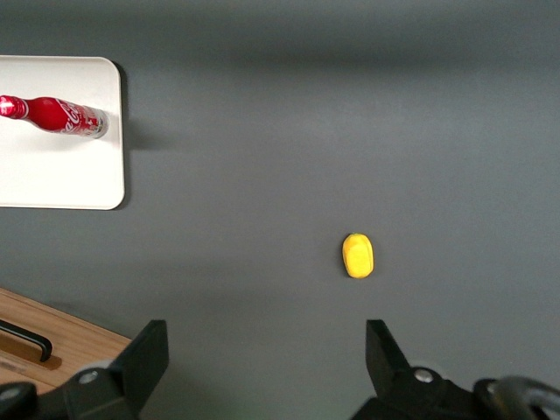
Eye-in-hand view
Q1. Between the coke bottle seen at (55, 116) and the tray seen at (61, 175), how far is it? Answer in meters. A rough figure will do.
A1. It comes to 0.17 meters.

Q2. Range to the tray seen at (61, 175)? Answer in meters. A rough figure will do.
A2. It's 0.61 meters away.

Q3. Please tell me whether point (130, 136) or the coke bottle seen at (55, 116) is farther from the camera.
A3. The farther one is point (130, 136).

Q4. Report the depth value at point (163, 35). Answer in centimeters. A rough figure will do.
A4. It's about 57 centimeters away.

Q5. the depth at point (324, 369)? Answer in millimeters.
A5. That's 649 millimeters.

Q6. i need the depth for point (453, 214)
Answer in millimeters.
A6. Around 602 millimeters.

